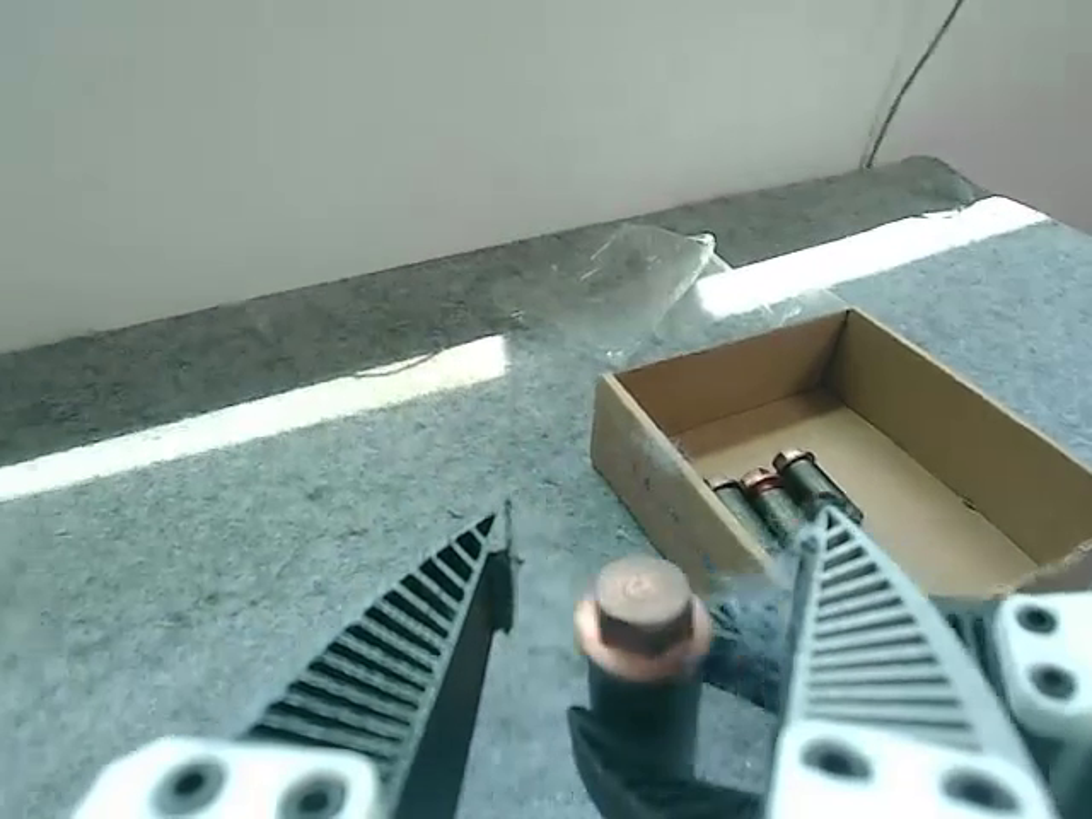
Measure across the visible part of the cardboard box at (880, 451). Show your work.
Actual span ≈ 19.4 cm
Opposite edges: (592, 444), (1071, 457)
Span in pixels = √((1071 - 592)² + (457 - 444)²) = 479 px
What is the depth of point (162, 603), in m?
0.29
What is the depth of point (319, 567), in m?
0.31
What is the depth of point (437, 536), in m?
0.33
